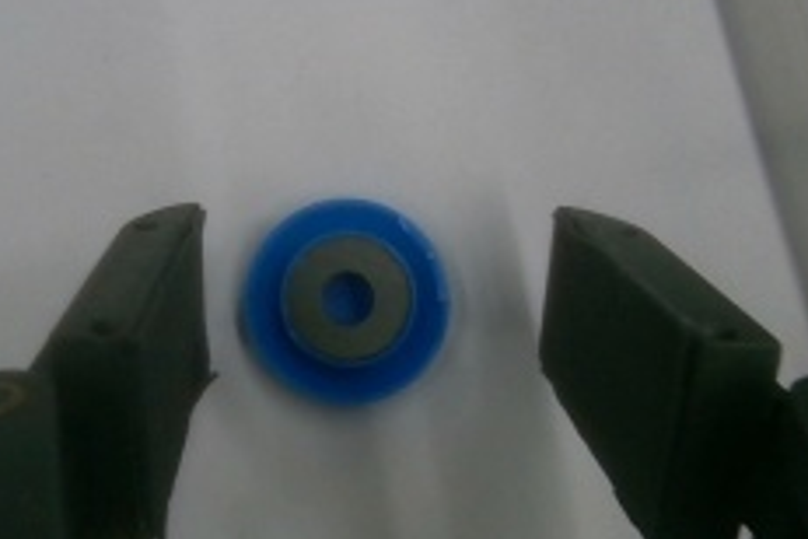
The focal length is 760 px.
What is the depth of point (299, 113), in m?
0.120
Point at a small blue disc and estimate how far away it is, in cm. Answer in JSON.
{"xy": [348, 306], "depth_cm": 10.9}
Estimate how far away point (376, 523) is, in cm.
11.2
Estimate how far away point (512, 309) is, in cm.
11.6
